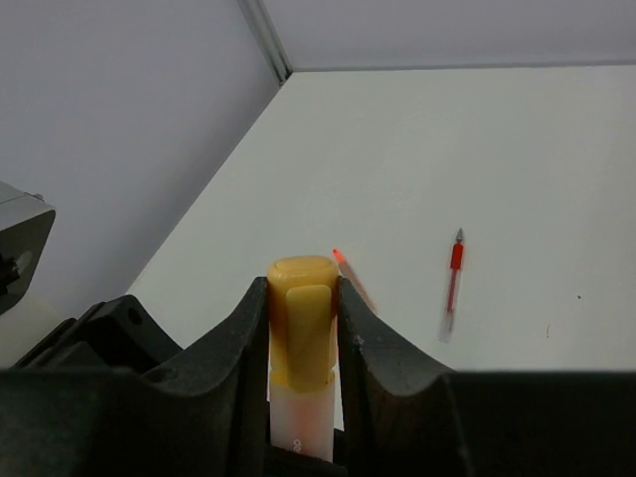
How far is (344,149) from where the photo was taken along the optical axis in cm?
66.3

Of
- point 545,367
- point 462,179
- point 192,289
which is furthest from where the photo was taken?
point 192,289

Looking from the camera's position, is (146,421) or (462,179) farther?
(462,179)

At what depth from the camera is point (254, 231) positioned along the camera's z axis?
61.7 cm

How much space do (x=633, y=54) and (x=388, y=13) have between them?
34.3 centimetres

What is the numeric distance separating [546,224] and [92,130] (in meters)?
0.587

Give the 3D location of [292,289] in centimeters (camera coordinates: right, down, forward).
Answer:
(-0.8, 1.5, 13.6)

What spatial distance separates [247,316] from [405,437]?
0.065 m

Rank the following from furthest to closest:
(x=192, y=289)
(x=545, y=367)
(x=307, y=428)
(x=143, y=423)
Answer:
(x=192, y=289), (x=545, y=367), (x=307, y=428), (x=143, y=423)

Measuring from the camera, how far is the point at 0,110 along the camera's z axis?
20.17 inches

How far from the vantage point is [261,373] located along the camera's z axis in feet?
0.357

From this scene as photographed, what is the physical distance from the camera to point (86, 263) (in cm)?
64.1

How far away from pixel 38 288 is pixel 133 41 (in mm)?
372

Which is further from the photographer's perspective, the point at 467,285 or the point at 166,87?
the point at 166,87

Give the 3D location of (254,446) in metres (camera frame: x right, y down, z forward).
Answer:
(-0.014, 0.045, 0.097)

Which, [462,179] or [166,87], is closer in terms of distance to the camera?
[462,179]

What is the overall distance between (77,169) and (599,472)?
680 mm

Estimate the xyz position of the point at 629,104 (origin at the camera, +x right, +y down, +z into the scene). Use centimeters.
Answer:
(37.3, -16.0, 53.4)

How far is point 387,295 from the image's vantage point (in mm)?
485

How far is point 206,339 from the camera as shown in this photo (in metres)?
0.096

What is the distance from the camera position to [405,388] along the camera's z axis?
0.218 feet

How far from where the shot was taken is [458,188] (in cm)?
54.3

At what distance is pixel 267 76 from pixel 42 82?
0.437 m
